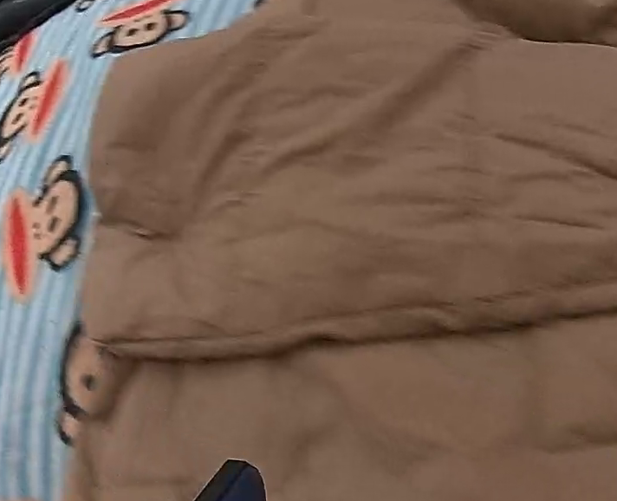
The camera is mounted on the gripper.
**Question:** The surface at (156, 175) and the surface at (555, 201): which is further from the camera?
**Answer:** The surface at (156, 175)

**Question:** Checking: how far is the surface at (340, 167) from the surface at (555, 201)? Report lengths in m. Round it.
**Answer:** ~0.09 meters

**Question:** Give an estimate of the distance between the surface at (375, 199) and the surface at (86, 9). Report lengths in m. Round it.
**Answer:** ~0.35 meters

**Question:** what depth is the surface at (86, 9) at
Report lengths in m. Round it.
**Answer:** ~0.40 meters

